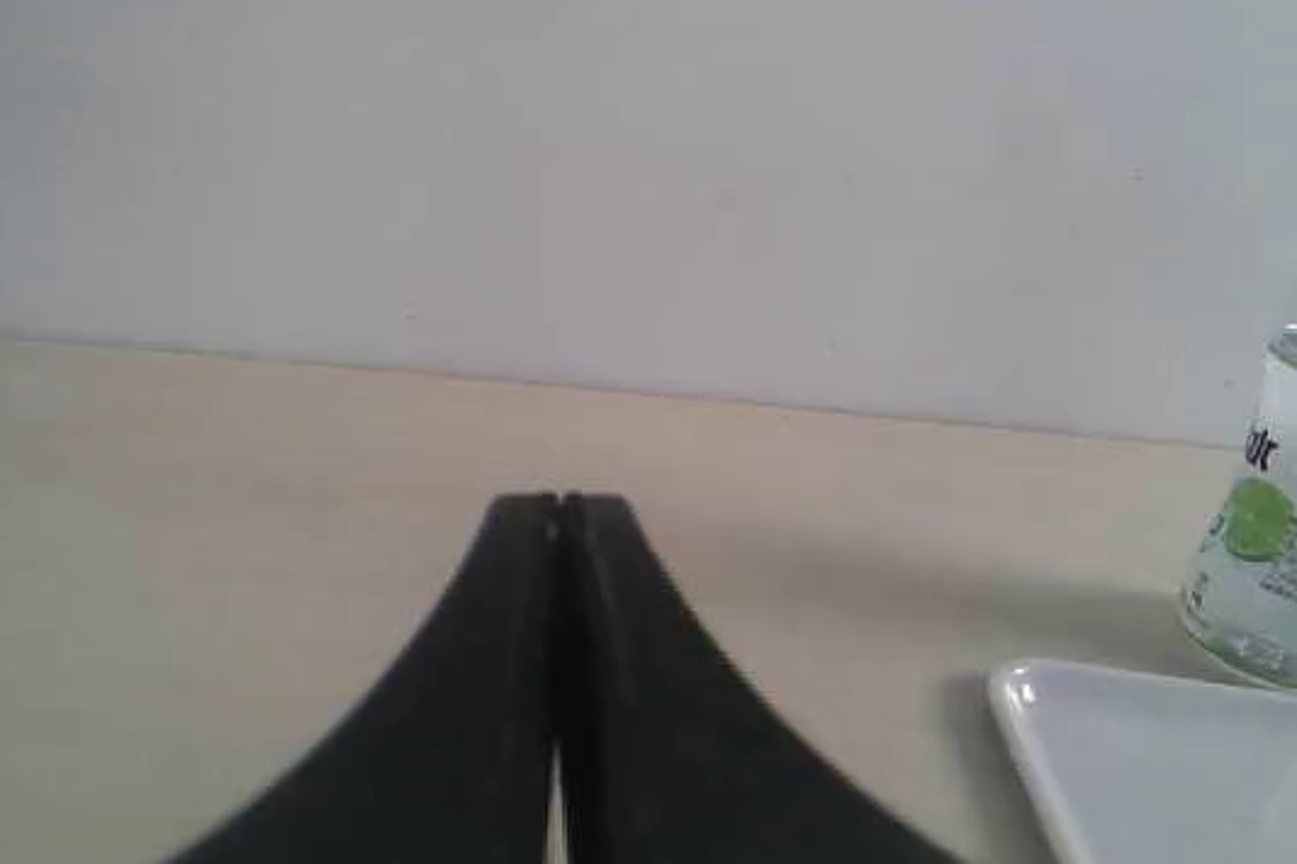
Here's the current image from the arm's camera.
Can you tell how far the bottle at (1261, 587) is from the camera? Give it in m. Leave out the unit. 0.516
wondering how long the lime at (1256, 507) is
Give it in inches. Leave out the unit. 1.4
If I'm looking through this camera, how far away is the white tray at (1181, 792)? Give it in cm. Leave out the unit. 44.9
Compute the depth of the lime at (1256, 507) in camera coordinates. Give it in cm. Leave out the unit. 51.8
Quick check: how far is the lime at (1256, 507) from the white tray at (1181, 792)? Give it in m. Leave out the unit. 0.133
